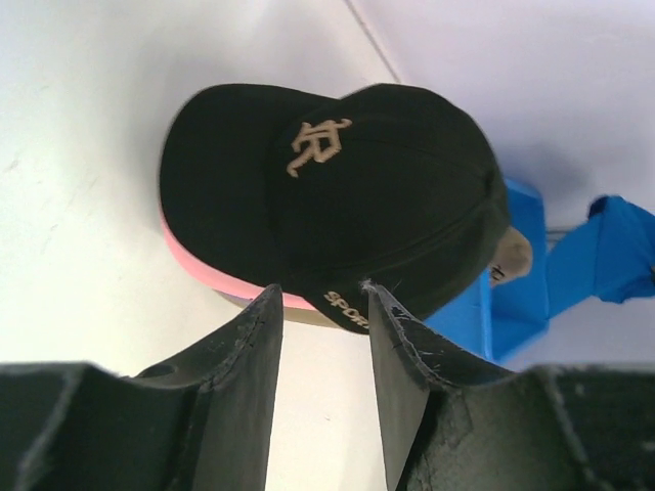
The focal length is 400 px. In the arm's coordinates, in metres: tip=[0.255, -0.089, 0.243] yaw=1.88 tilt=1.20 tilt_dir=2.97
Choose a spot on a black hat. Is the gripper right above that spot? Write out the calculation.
Black hat: pixel (338, 195)
Going straight down, the gripper lands at: (92, 292)
Gap right in the image ≈ 0.075 m
Gap up in the image ≈ 0.059 m
Image right, in the arm's axes = (cos(yaw), sin(yaw)) = (cos(1.88), sin(1.88)) = (-0.304, 0.953)
Image up, in the arm's axes = (-sin(yaw), cos(yaw)) = (-0.953, -0.304)
Move = gap right * image right + gap up * image up = 0.075 * (-0.304, 0.953) + 0.059 * (-0.953, -0.304) = (-0.079, 0.054) m
Goal = tip + move = (0.255, -0.089) + (-0.079, 0.054) = (0.176, -0.035) m
Distance to move = sqrt((-0.079)^2 + 0.054^2) = 0.096 m
Lined up (within 0.02 m)? 0.096 >= 0.02, so no
